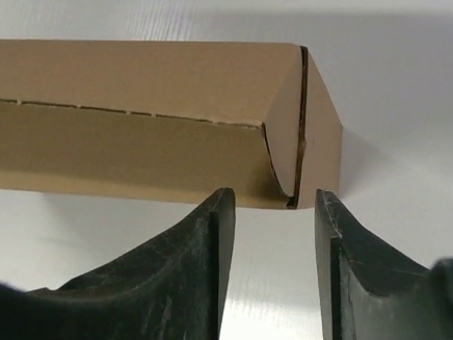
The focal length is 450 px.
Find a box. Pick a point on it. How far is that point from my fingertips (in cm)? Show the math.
Where the fingertips would meet: pixel (274, 202), depth ≈ 14.9 cm
Box: pixel (36, 141), depth ≈ 21.6 cm
Ahead = object depth − fingertip depth = 21.6 − 14.9 = 6.7 cm
Right of the fingertips ≈ -11.7 cm
Down from the fingertips ≈ -2.0 cm
Straight-line distance = √(ahead² + right² + down²) = √(6.7² + (-11.7)² + (-2.0)²) = 13.6 cm
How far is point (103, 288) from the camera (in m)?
0.07
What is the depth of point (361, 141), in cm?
34.1
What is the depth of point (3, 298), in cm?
3.9
